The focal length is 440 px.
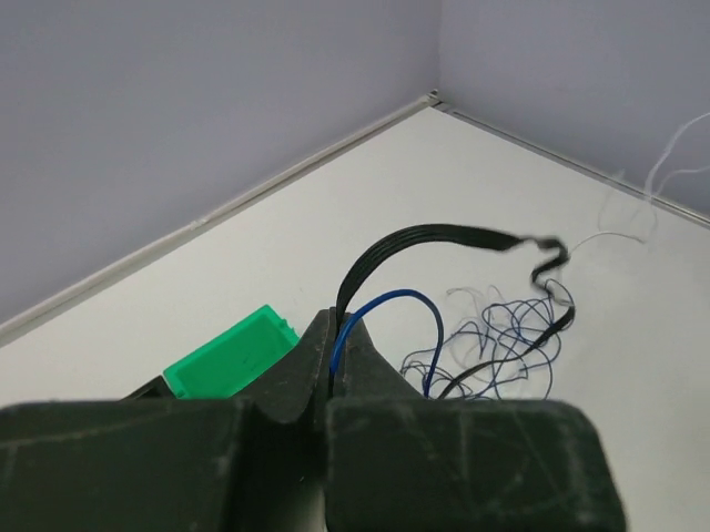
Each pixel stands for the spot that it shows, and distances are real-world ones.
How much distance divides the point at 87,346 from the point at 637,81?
816 millimetres

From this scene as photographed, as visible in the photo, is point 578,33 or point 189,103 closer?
point 189,103

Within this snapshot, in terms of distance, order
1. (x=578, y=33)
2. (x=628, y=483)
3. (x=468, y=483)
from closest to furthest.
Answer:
(x=468, y=483)
(x=628, y=483)
(x=578, y=33)

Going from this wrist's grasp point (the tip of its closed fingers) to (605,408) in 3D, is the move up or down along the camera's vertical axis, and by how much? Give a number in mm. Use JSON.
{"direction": "down", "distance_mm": 119}

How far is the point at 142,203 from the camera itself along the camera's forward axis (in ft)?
2.004

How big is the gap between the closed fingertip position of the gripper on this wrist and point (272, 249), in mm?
483

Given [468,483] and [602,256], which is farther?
[602,256]

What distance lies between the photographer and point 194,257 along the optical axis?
2.028 feet

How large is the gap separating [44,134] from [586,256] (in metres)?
0.668

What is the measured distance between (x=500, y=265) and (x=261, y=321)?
31.3 cm

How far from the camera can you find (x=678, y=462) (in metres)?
0.389

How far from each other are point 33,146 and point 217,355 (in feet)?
1.066

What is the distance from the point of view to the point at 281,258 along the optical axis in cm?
60.2

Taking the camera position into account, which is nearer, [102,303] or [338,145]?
[102,303]

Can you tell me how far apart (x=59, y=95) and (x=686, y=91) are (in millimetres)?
772

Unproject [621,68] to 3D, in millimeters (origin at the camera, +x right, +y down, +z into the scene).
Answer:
(375, -291, 611)

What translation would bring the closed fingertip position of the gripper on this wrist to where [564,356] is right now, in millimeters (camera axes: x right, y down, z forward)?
(229, 75, 319)

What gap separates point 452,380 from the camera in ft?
1.510

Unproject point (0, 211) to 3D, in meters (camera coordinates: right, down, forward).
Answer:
(-0.415, -0.071, 0.499)

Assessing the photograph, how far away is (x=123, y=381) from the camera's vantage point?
493 millimetres

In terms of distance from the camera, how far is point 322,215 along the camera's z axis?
2.147 feet

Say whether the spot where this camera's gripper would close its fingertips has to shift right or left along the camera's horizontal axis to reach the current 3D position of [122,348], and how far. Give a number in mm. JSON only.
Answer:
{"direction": "left", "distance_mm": 280}

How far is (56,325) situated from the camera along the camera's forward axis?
556 mm

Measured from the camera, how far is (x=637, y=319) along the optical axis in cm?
49.0

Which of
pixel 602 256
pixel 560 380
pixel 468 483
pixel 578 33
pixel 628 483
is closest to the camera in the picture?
pixel 468 483

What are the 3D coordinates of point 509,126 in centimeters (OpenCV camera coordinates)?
(28.3, -27.2, 80.7)

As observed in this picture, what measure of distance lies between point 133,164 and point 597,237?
2.056ft
